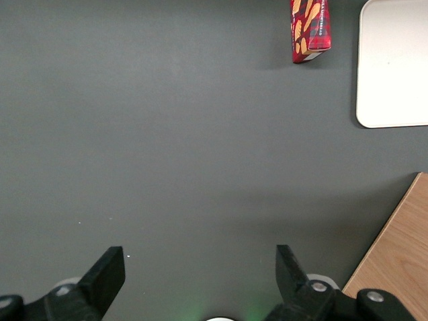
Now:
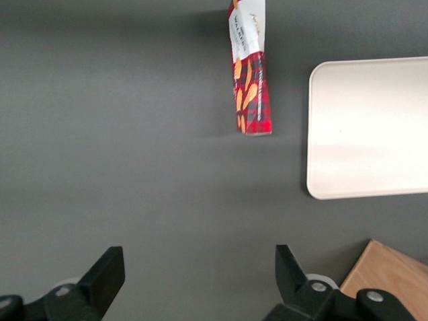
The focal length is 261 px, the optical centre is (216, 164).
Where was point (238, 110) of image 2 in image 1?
[296, 38]
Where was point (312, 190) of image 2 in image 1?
[361, 118]
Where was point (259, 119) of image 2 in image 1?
[320, 34]
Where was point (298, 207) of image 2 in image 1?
[348, 137]
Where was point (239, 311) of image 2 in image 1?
[290, 241]
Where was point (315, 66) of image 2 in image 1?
[365, 2]
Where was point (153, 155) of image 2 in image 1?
[217, 86]
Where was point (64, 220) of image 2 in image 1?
[136, 147]
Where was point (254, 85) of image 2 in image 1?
[317, 4]
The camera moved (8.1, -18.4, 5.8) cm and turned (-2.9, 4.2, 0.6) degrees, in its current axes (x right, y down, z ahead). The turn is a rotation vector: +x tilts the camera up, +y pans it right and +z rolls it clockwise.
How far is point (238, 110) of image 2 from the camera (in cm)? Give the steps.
In image 1: (296, 38)
Lens distortion: small
With the camera's turn undone = (296, 38) rotated by (2.9, -4.2, -0.6) degrees = (276, 23)
Shift in y = 23 − 110 = -87 px
Pixels from centre = 23 − 164 = -141 px
Depth = (focal length × move down − pixels from centre × move ahead) ÷ shift = (261 × (-18.4) − (-141) × 5.8) ÷ (-87) = (-4802.4 − (-817.8)) ÷ (-87) = -3984.6 ÷ (-87) = 45.8 cm
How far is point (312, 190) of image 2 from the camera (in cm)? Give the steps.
In image 1: (361, 118)
Lens distortion: small
With the camera's turn undone = (361, 118) rotated by (2.9, -4.2, -0.6) degrees = (338, 105)
Shift in y = 105 − 190 = -85 px
Pixels from centre = 105 − 164 = -59 px
Depth = (focal length × move down − pixels from centre × move ahead) ÷ shift = (261 × (-18.4) − (-59) × 5.8) ÷ (-85) = (-4802.4 − (-342.2)) ÷ (-85) = -4460.2 ÷ (-85) = 52.5 cm
